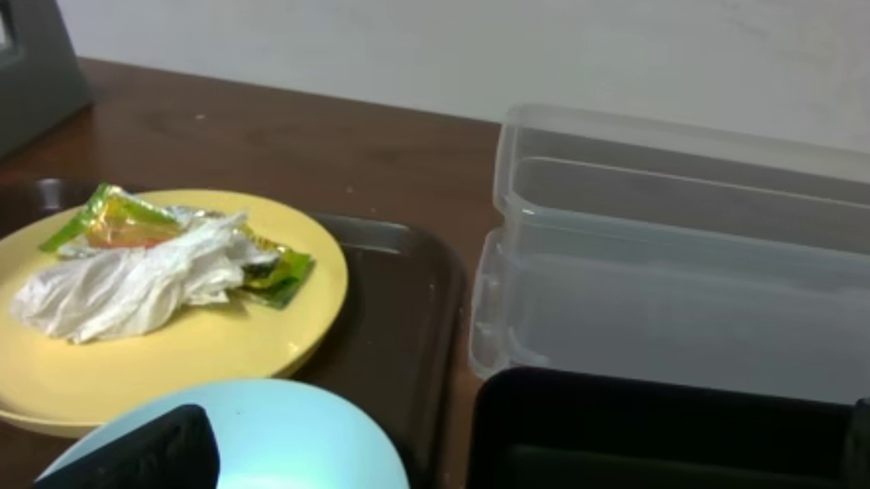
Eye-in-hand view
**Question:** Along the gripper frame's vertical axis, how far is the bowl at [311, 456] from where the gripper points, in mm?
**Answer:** down: 114

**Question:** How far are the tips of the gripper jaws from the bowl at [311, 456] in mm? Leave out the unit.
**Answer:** 182

